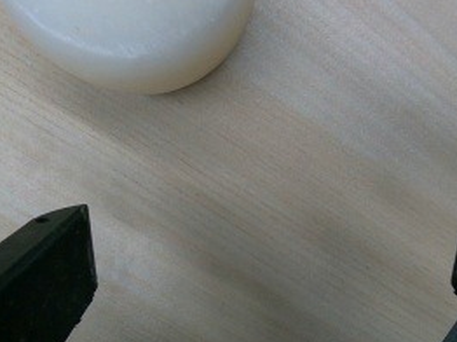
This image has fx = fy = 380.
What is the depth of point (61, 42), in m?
0.087
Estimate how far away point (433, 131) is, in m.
0.129
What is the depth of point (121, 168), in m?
0.126
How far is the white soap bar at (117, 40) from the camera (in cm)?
9.4
